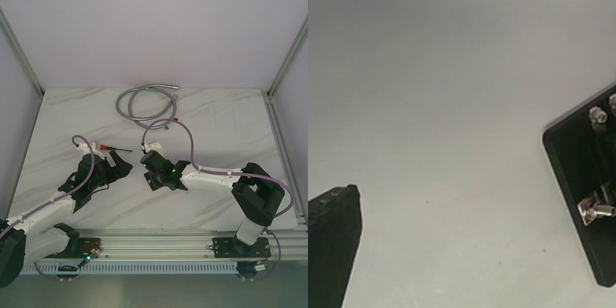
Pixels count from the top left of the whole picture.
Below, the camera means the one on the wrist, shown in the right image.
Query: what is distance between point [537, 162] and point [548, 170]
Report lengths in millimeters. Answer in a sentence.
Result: A string stretched from point [537, 162] to point [548, 170] would measure 8 mm.
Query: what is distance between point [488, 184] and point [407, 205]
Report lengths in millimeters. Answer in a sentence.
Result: A string stretched from point [488, 184] to point [407, 205] would measure 38 mm.
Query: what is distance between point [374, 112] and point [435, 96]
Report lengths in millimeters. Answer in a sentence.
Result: A string stretched from point [374, 112] to point [435, 96] would measure 27 mm.
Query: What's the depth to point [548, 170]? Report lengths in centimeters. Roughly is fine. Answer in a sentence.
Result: In this image, the depth of point [548, 170] is roughly 26 cm.
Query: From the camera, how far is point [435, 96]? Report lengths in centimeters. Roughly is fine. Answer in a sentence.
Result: Point [435, 96] is at a depth of 23 cm.
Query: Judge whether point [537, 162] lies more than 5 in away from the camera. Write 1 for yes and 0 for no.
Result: 1
